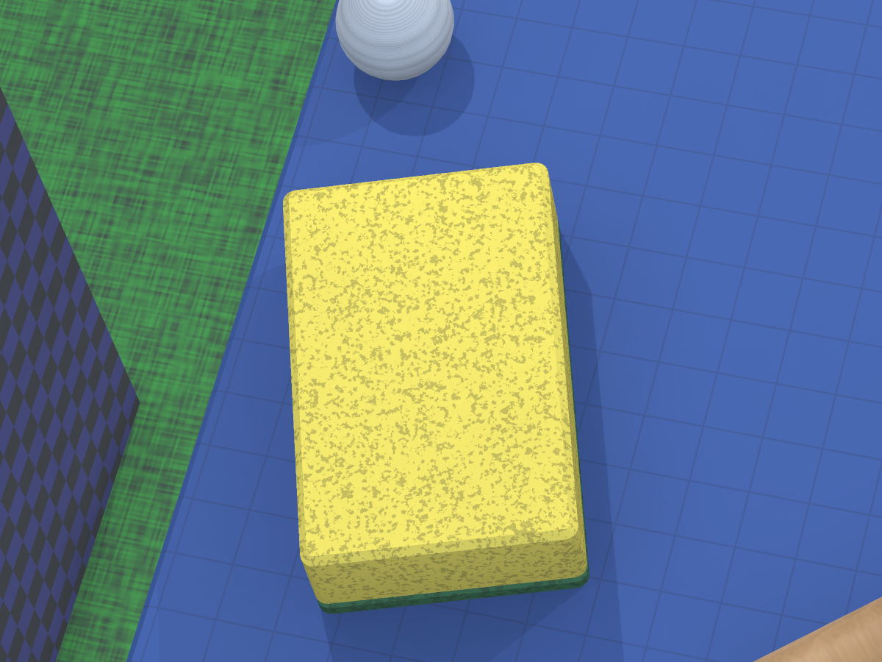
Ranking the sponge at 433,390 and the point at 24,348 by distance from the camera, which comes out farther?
the point at 24,348
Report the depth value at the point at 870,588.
about 103.3 cm
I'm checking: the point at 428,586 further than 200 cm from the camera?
no
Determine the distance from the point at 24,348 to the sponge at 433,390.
about 60.0 cm
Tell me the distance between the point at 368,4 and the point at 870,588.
about 21.5 cm
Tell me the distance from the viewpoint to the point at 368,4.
about 109.5 cm
